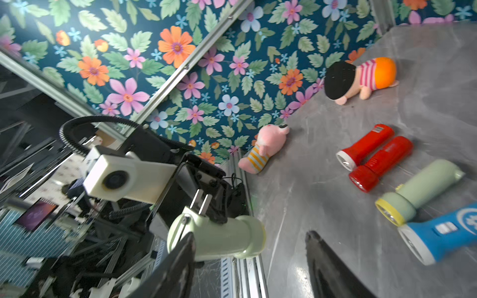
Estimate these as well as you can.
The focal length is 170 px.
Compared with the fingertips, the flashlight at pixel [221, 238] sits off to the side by 2.4 cm left.
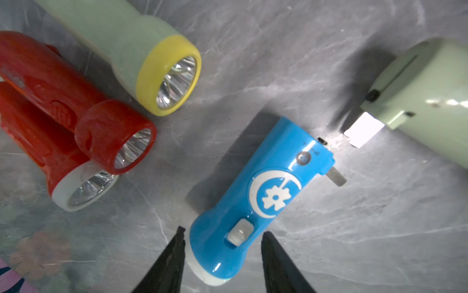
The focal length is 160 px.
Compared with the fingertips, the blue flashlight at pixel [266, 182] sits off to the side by 2.3 cm right.
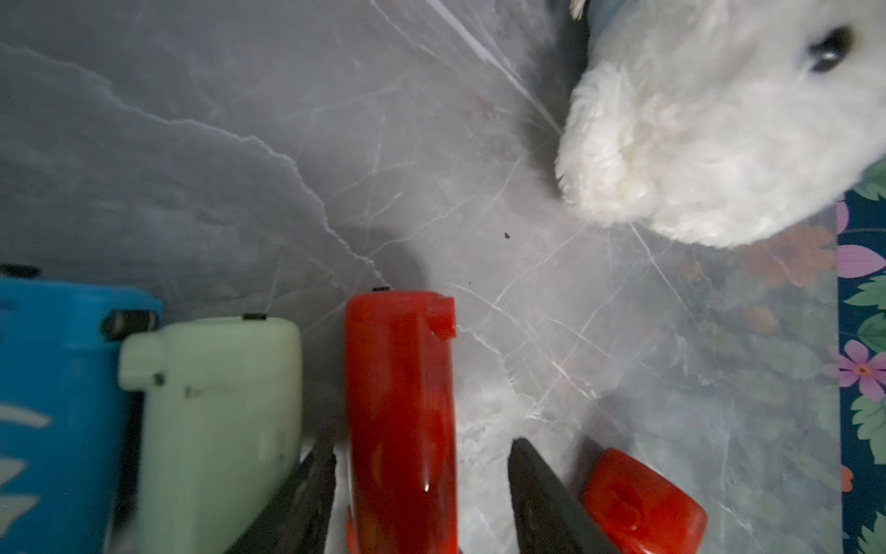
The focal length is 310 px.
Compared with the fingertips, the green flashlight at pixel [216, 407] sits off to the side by 4.8 cm left.
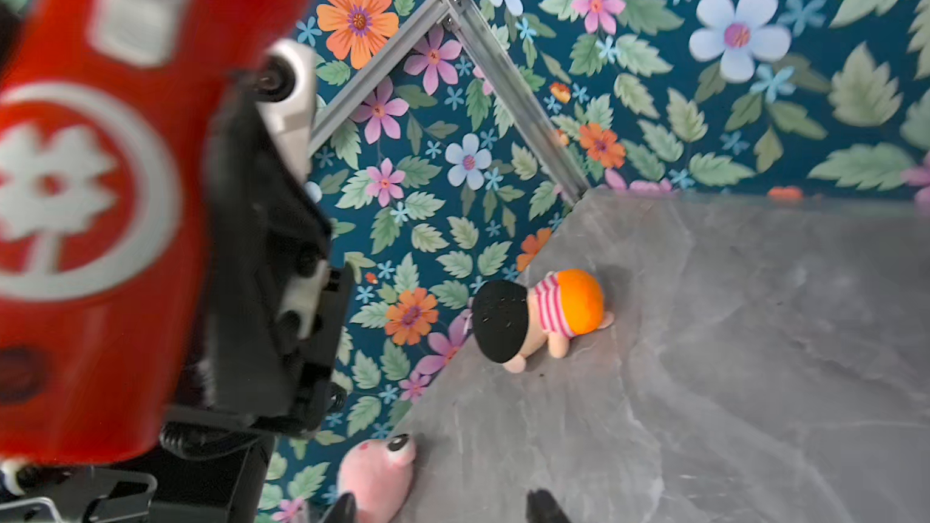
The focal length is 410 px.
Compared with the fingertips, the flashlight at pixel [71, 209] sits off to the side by 5.7 cm left.
